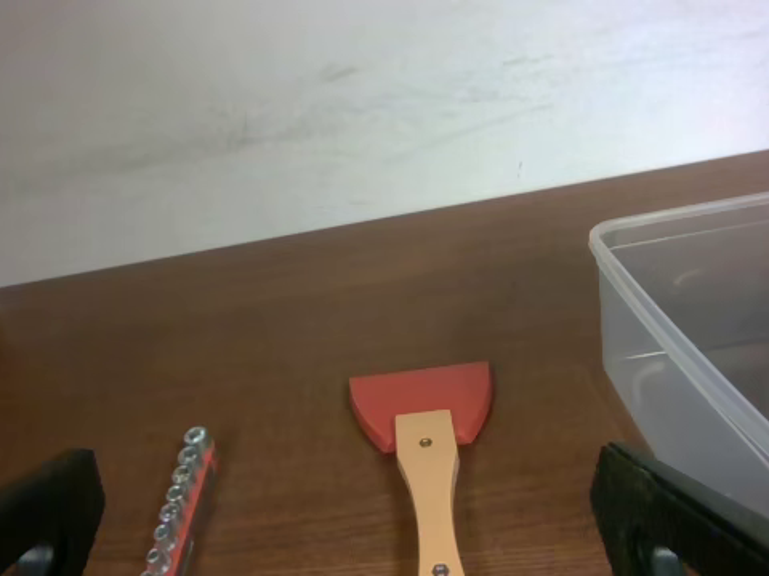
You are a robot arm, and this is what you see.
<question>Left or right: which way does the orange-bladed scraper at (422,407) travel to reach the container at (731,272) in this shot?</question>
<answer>right</answer>
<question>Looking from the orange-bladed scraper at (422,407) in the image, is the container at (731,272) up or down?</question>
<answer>up</answer>
